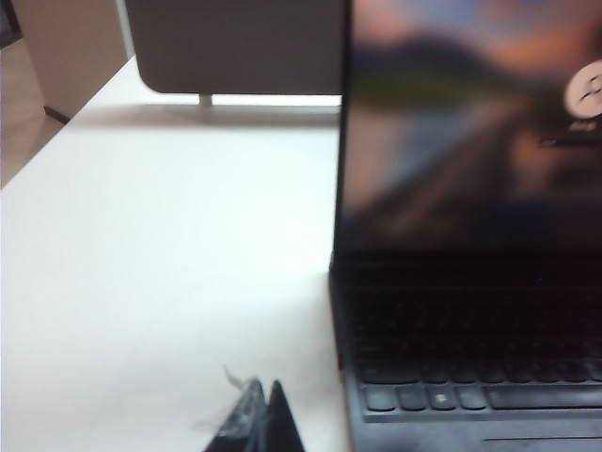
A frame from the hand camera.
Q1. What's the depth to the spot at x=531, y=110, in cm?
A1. ~30.7 centimeters

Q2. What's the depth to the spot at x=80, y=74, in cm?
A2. ~251.9 centimeters

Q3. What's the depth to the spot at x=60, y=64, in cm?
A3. ~254.6 centimeters

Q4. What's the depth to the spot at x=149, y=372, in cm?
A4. ~30.4 centimeters

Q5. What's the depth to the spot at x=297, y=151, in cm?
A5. ~61.6 centimeters

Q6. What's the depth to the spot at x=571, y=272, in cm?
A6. ~37.0 centimeters

